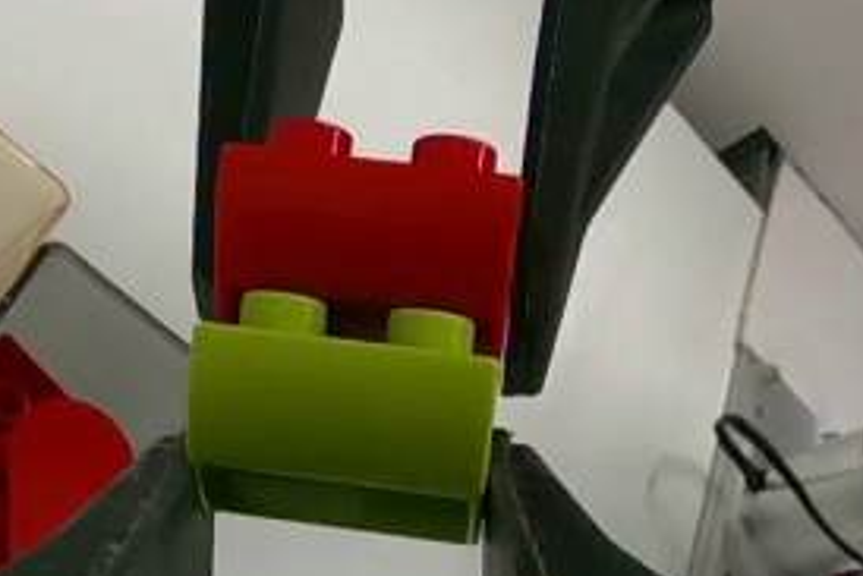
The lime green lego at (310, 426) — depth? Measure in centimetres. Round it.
13 cm.
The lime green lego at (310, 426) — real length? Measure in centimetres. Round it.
3 cm.
